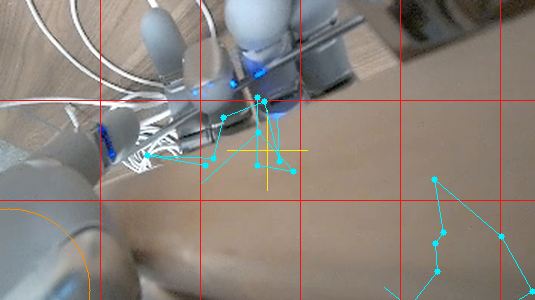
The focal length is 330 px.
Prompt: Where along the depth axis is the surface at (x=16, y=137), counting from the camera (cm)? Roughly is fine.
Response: 65

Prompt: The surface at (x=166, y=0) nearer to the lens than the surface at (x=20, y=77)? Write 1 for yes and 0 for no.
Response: 1

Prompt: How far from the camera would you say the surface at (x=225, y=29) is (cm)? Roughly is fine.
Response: 32

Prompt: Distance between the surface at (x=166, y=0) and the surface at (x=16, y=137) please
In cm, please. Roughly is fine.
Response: 60

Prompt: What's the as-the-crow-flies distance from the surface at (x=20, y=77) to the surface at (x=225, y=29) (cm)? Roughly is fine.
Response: 37

